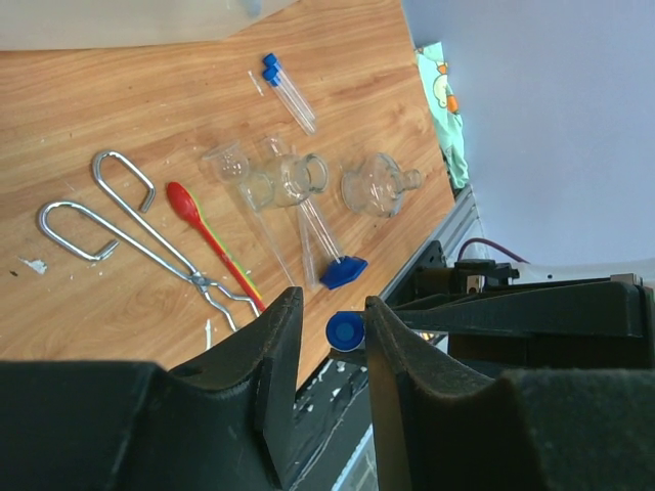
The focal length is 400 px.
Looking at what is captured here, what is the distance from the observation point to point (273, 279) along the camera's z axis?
0.400m

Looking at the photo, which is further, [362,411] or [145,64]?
[362,411]

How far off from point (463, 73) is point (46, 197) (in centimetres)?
69.4

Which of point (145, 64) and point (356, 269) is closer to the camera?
point (145, 64)

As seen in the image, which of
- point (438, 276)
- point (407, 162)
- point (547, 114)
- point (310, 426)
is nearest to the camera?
point (310, 426)

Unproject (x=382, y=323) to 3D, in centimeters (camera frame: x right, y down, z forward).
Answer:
(1.3, 2.0, 11.0)

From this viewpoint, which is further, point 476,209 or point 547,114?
point 476,209

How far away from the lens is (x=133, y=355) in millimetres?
291

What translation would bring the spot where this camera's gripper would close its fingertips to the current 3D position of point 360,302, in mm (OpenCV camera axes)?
(35, 49, 360)

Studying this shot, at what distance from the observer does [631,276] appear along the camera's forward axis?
0.169 meters

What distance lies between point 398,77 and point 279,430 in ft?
2.021

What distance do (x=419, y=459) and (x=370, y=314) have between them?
61 millimetres

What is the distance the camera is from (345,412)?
46.8 centimetres

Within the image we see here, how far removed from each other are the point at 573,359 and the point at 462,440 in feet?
0.505

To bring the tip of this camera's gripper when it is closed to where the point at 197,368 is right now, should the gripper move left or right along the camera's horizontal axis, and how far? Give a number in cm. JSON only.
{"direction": "left", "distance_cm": 2.5}

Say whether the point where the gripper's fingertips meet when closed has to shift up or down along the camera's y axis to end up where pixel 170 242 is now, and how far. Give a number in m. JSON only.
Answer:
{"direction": "up", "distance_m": 0.023}

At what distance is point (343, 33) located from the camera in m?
0.512

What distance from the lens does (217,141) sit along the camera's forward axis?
0.358 metres

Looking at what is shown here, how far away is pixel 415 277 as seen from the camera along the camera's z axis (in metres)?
0.598

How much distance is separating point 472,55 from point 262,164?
52.3cm

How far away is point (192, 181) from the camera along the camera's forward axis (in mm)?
336

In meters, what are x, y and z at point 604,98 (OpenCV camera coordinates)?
(0.433, -0.241, 0.631)

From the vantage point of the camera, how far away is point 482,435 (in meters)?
0.040

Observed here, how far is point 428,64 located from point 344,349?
0.685 metres

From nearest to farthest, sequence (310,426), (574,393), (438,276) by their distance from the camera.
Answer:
(574,393) → (310,426) → (438,276)

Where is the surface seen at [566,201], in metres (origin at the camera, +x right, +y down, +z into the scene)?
(0.435, -0.090, 0.741)

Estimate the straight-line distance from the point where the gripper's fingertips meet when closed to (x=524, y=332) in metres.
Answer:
0.085
